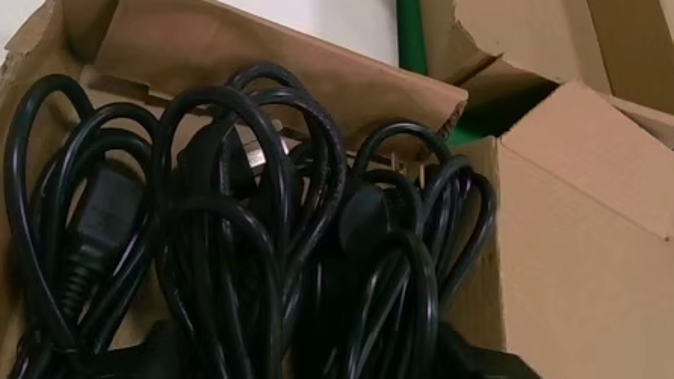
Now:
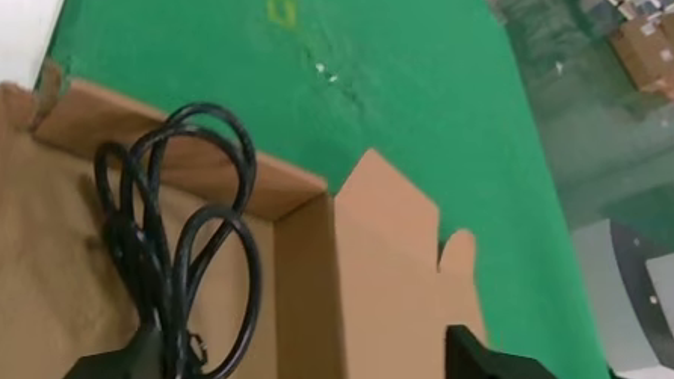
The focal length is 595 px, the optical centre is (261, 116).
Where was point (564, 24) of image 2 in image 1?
out of view
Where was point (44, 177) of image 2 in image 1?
out of view
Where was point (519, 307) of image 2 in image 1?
out of view
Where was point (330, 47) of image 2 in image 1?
out of view
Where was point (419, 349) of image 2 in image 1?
out of view
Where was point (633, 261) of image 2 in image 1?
out of view
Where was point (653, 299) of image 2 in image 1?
out of view
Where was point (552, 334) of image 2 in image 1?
out of view
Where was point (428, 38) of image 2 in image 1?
out of view
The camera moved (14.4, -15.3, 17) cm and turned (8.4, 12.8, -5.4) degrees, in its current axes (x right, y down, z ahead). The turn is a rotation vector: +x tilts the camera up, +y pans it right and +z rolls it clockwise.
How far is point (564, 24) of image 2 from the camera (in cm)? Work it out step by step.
In image 1: out of view, so can't triangulate
Depth by eye ≈ 406.4 cm
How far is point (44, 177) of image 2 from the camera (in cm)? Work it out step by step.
In image 1: out of view, so can't triangulate
Depth by eye ≈ 31.1 cm
